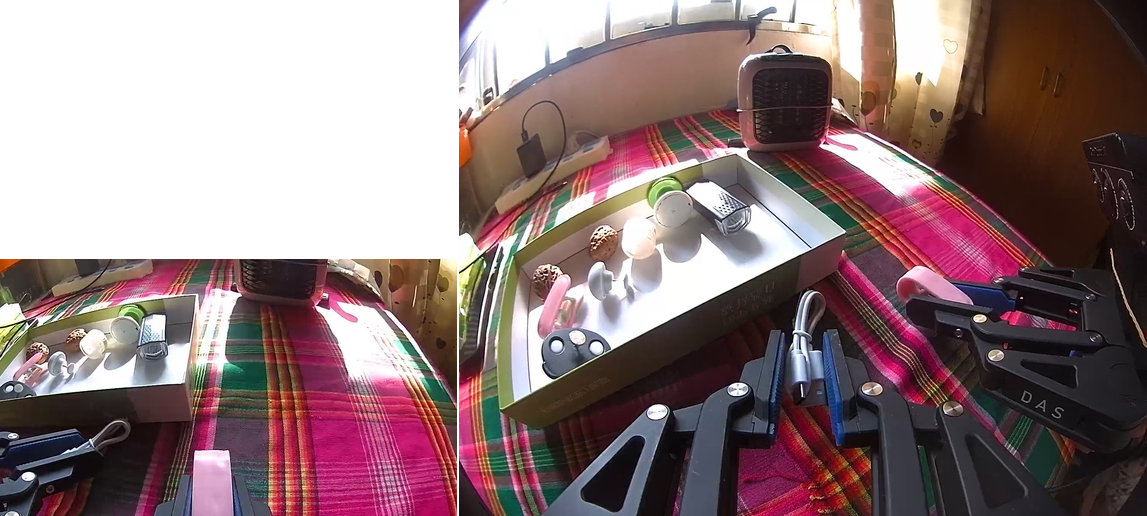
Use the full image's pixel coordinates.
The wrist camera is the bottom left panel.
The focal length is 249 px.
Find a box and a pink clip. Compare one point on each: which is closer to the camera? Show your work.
Box: at (130, 401), depth ≈ 15.9 cm
Pink clip: at (210, 500), depth ≈ 10.1 cm
Depths: 10.1 < 15.9
Closer to the camera: pink clip
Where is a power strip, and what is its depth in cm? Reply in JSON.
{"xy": [120, 273], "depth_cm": 42.5}
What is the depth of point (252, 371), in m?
0.21
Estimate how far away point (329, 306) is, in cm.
29.3
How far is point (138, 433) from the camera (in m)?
0.17
